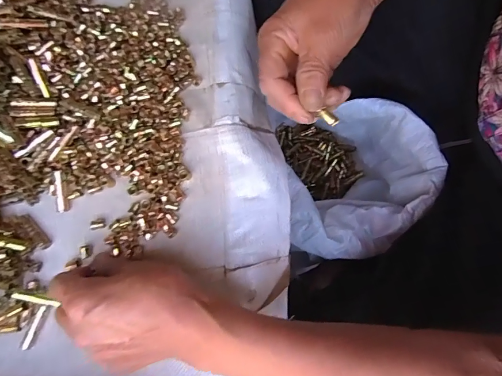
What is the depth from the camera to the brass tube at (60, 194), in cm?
32.0
